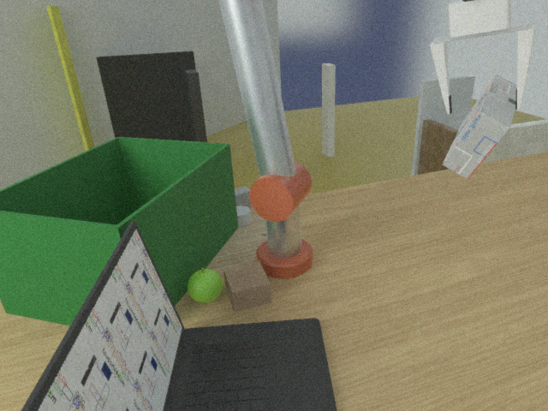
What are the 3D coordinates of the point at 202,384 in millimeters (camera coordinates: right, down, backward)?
(-103, 261, -602)

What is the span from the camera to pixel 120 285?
0.528m

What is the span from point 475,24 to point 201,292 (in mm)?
610

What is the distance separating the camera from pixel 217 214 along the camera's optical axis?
921 millimetres

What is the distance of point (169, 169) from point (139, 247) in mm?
440

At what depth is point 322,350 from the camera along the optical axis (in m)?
0.645

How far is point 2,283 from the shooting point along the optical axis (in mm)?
758

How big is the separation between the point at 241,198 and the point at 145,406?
0.674 meters

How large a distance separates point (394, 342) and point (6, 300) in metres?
0.696

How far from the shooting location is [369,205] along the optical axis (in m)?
1.118

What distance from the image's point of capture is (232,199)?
0.990 metres

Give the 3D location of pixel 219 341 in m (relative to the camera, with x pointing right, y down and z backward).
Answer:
(-0.089, 0.223, -0.678)

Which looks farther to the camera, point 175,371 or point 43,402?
point 175,371

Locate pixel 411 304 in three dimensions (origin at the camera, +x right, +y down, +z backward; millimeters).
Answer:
(255, 184, -745)

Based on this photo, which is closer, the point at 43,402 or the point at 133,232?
the point at 43,402

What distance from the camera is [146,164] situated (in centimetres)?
103.7

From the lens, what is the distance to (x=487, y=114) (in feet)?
1.706

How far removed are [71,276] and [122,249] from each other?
19.3 centimetres

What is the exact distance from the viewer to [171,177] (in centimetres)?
103.1

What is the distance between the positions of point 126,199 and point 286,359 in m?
0.649
